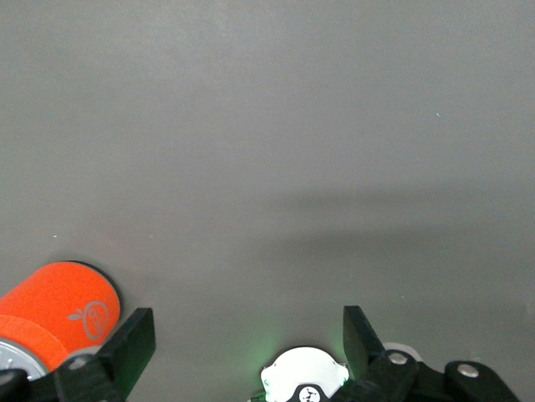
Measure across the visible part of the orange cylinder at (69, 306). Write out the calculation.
Physical span ~ 18.4 cm
Edge pixels: (16, 348), (106, 278)
Span in the image = sqrt((106 - 16)**2 + (348 - 278)**2) = 114 px
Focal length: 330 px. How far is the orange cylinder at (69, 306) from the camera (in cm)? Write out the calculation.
Distance from the camera = focal length * physical span / span in the image = 330 * 18.4 / 114 = 53.3 cm
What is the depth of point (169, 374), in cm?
70.9
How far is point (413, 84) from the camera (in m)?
0.522
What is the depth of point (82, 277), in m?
0.585
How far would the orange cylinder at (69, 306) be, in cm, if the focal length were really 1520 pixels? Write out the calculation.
Distance from the camera = focal length * physical span / span in the image = 1520 * 18.4 / 114 = 245.3 cm
